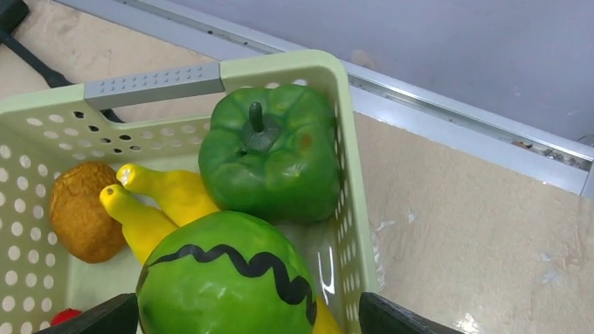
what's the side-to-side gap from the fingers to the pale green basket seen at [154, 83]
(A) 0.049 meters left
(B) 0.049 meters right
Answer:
A
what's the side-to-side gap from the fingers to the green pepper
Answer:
0.013 meters right.
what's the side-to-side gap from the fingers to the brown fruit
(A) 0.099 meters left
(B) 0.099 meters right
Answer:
A
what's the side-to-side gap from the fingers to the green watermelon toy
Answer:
0.006 meters left.
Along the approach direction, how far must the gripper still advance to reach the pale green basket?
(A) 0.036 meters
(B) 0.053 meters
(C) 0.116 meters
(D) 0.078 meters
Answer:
C
